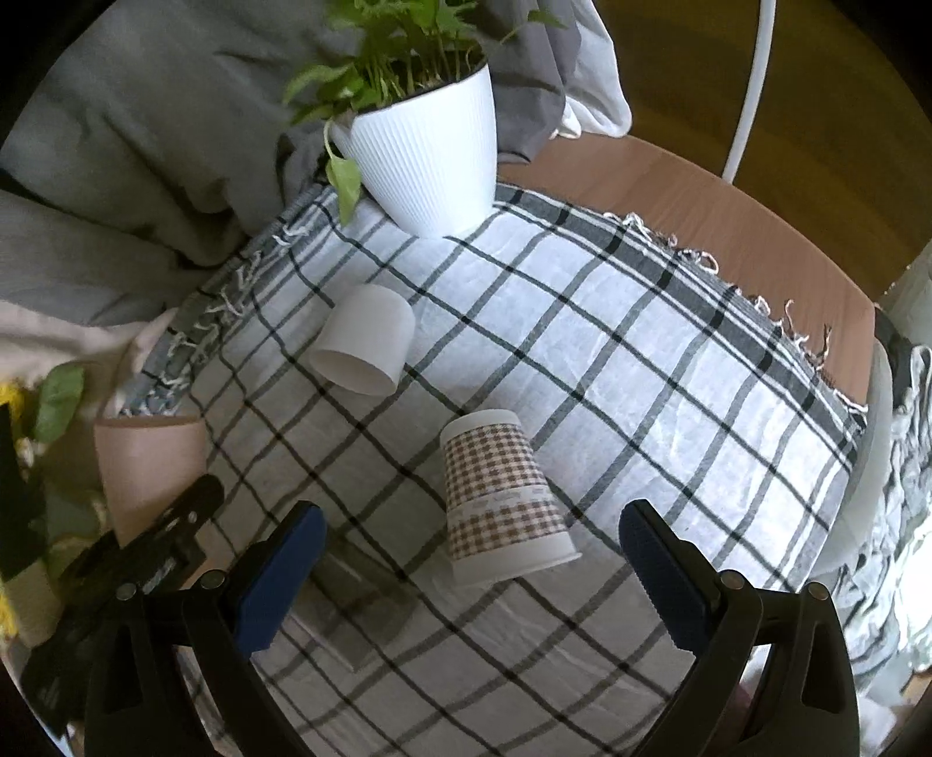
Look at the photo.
If the image were displayed upside down on a monitor, which of the gingham cup at (501, 495) or the white cup at (364, 341) would a viewer see further up the screen?
a) the gingham cup
b) the white cup
Answer:
a) the gingham cup
If the picture were mirrored top-to-bottom, would the gingham cup at (501, 495) then sit nearer the bottom edge than the white cup at (364, 341)?
a) no
b) yes
Answer:
a) no
